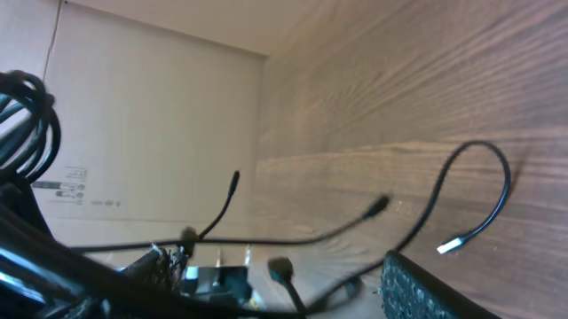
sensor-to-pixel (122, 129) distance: 901 millimeters.
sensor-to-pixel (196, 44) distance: 1002 millimeters.
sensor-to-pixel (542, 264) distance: 245 millimeters.
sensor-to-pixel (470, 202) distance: 306 millimeters.
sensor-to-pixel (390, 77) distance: 438 millimeters.
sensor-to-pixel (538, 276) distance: 246 millimeters.
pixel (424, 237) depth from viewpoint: 355 millimeters.
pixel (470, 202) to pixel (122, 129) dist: 931 millimeters.
